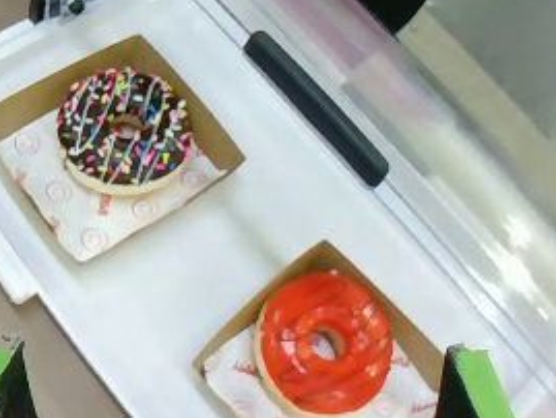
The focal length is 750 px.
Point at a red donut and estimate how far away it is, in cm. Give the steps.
Location: (331, 379)
Endpoints: (323, 274), (323, 414)
Apparent size = 414 - 274 = 140 px
Real size: about 9.2 cm
Depth = focal length * real size / apparent size = 750 * 9.2 / 140 = 49.3 cm
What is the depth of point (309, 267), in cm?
50.0
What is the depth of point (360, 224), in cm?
54.5
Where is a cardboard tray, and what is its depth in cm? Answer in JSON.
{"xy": [323, 257], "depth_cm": 49.6}
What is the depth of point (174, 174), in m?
0.511
